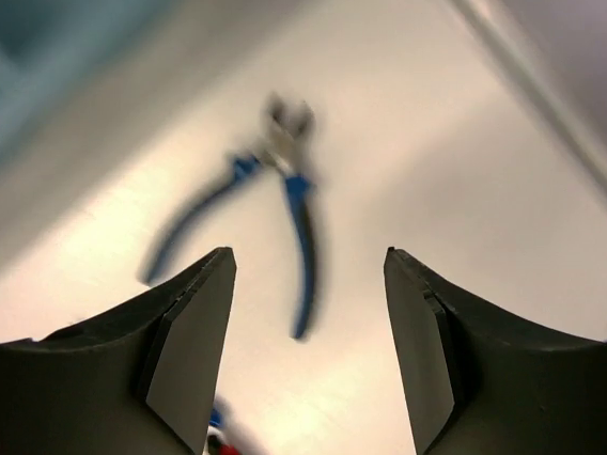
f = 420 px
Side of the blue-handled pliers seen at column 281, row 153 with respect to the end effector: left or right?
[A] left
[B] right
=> A
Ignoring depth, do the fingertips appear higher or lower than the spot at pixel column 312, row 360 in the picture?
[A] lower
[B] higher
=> B
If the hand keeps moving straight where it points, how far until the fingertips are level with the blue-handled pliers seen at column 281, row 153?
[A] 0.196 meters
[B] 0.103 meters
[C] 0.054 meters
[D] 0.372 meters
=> B
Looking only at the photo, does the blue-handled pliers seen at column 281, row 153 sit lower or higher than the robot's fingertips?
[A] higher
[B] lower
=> A
